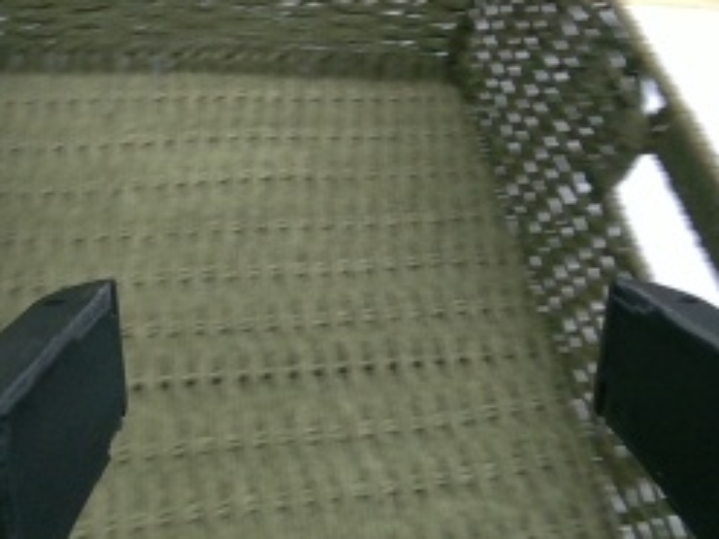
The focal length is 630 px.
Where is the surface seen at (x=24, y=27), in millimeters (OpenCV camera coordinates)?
(-165, -119, 298)

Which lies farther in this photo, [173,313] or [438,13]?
[438,13]

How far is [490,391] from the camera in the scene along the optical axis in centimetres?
27.4

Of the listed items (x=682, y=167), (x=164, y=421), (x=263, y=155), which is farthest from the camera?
(x=263, y=155)

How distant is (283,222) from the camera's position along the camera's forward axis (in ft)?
0.95

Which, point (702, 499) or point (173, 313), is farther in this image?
point (173, 313)

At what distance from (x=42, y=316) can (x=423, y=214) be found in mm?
243

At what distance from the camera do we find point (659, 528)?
241 millimetres

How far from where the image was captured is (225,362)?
0.25 metres

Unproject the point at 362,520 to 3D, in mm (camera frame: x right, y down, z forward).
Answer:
(1, 93, 235)

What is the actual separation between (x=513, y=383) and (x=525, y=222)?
79 mm

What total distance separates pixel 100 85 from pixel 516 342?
23.5 cm

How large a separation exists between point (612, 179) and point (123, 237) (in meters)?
0.20

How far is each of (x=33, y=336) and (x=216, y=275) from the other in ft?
0.63

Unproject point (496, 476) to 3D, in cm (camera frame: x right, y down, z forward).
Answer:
(5.4, 8.2, 25.6)

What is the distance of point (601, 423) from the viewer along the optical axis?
0.884 feet

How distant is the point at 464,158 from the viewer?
33.7 cm

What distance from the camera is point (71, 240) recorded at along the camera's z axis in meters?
0.26

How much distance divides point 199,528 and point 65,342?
16.4 centimetres

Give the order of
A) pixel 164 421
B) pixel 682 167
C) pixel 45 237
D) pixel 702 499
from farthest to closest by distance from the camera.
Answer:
pixel 45 237 → pixel 164 421 → pixel 682 167 → pixel 702 499

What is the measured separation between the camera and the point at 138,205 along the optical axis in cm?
27.7

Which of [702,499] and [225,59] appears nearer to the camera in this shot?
[702,499]

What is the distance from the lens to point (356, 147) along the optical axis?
0.33 metres
